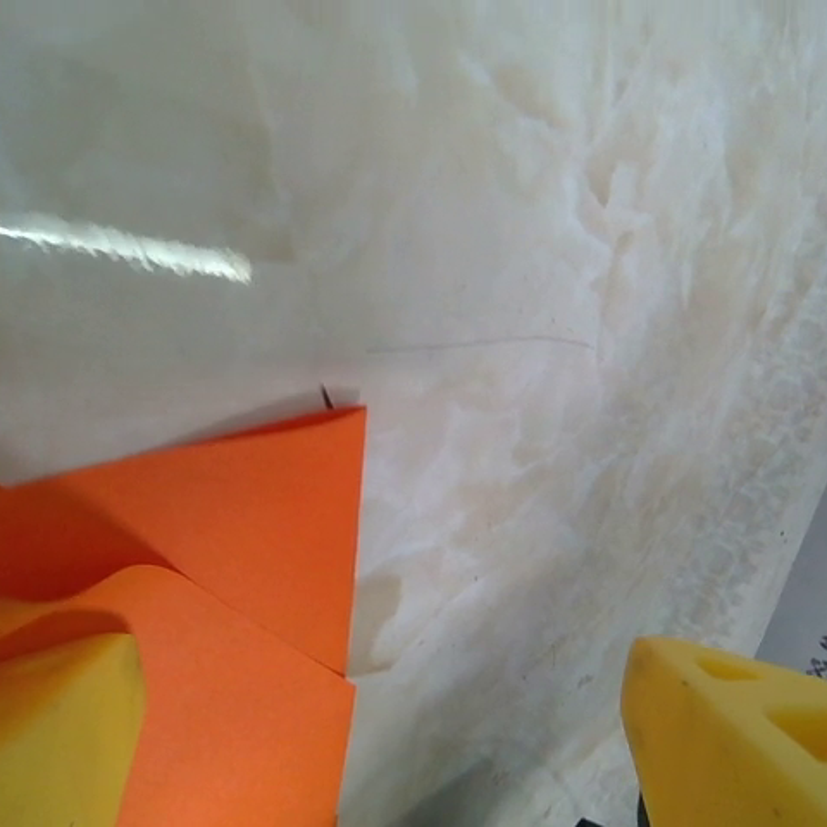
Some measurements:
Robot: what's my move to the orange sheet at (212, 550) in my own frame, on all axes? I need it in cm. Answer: 2.4 centimeters left, 1.4 centimeters up and 0.8 centimeters forward
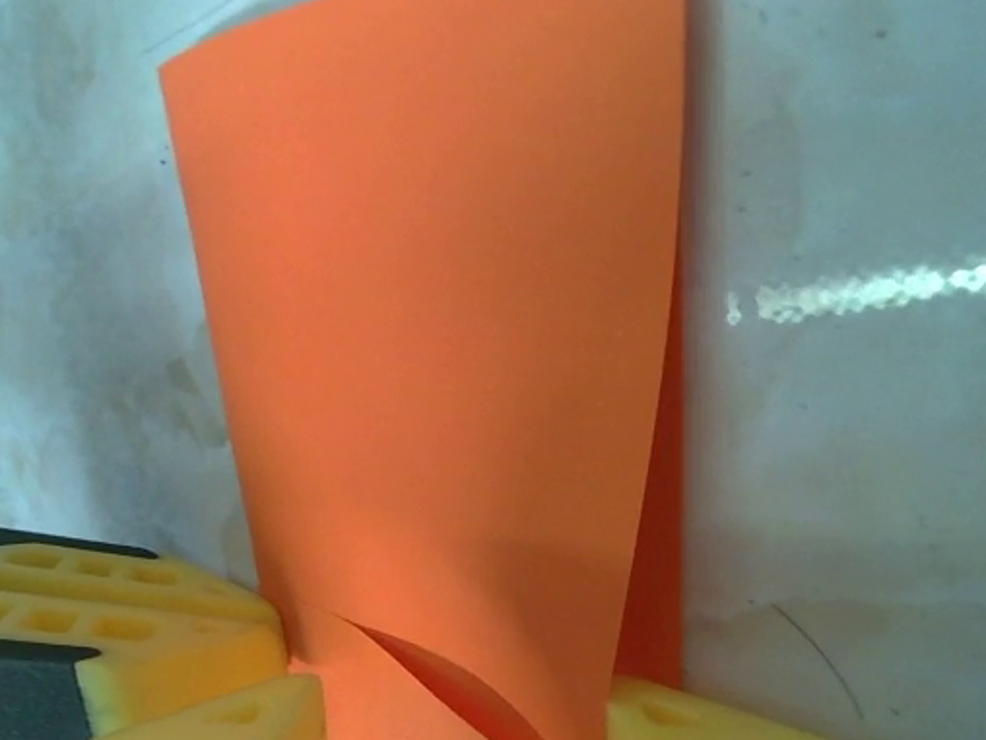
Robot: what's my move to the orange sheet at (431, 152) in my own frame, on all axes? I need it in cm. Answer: 0.3 centimeters left, 6.1 centimeters up and 3.5 centimeters forward
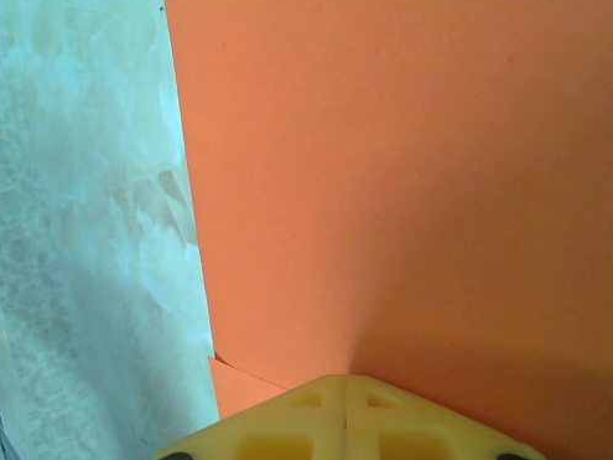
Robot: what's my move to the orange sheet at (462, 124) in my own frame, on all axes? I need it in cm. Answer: 1.5 centimeters right, 5.5 centimeters up and 0.5 centimeters back
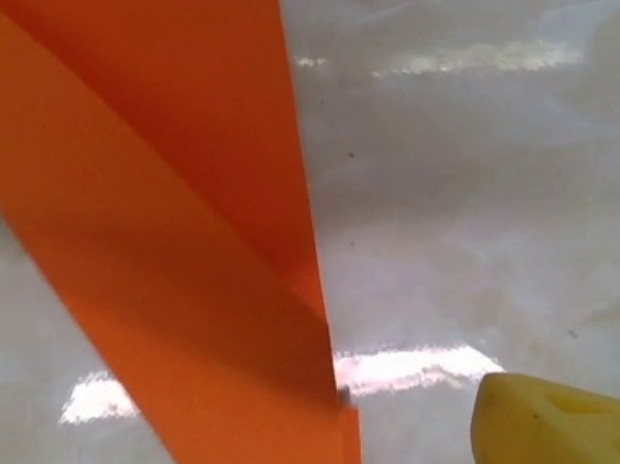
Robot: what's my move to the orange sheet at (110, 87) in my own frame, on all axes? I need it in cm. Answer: 2.3 centimeters left, 3.2 centimeters up and 4.8 centimeters forward
